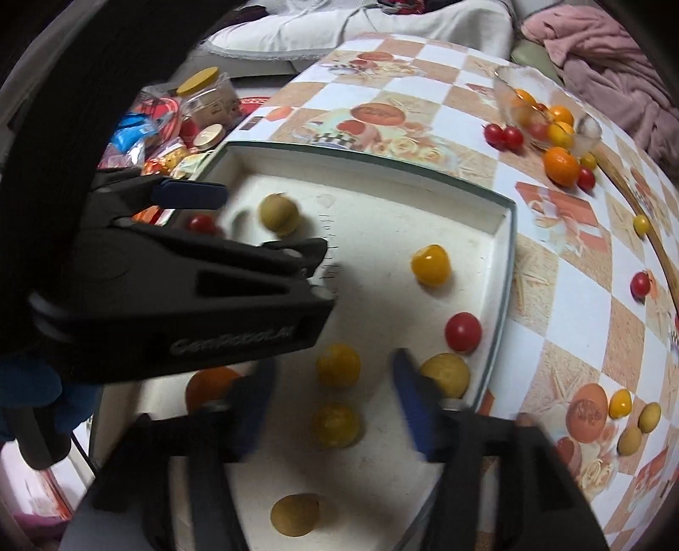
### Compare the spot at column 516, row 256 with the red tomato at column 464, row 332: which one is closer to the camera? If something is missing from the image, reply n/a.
The red tomato at column 464, row 332.

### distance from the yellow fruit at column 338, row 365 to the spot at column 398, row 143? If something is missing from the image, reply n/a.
175 mm.

